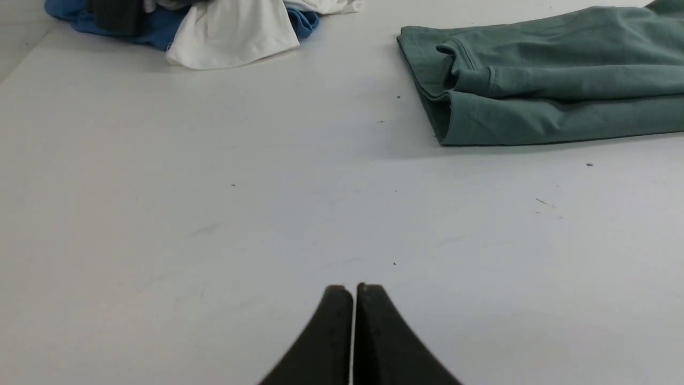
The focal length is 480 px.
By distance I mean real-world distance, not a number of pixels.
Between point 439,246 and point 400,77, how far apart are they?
23.8cm

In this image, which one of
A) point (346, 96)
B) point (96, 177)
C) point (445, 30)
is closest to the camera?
point (96, 177)

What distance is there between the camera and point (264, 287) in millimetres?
289

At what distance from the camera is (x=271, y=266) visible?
30.2cm

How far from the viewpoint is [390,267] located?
29.7 cm

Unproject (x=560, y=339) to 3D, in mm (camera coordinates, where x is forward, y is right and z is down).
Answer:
(255, 113, 74)

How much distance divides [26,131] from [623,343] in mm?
492

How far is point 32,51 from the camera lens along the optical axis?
58.7 centimetres

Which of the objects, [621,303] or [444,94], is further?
[444,94]

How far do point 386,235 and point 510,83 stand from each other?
0.17 m

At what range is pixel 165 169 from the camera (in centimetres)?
38.6

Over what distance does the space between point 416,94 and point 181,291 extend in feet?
0.94

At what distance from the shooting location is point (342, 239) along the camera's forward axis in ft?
1.04

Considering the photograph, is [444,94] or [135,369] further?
[444,94]

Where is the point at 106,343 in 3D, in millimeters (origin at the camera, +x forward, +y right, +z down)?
(265, -130, 79)

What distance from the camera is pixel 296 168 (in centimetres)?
37.9

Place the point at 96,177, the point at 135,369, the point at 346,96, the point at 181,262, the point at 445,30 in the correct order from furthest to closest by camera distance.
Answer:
1. the point at 445,30
2. the point at 346,96
3. the point at 96,177
4. the point at 181,262
5. the point at 135,369

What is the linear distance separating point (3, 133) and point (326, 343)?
0.48m

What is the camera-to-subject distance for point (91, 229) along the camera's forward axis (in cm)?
33.6

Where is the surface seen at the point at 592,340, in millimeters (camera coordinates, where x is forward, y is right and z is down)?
(253, 130, 74)

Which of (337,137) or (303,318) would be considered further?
(337,137)

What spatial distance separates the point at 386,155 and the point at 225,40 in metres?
0.27

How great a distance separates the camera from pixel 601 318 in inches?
10.38
